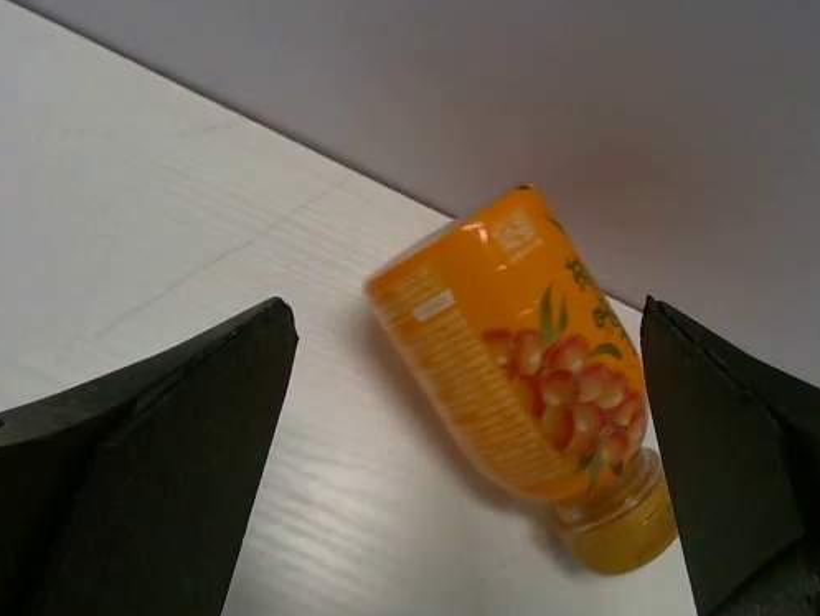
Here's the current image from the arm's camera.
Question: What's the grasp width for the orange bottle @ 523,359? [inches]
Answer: Just about 2.3 inches.

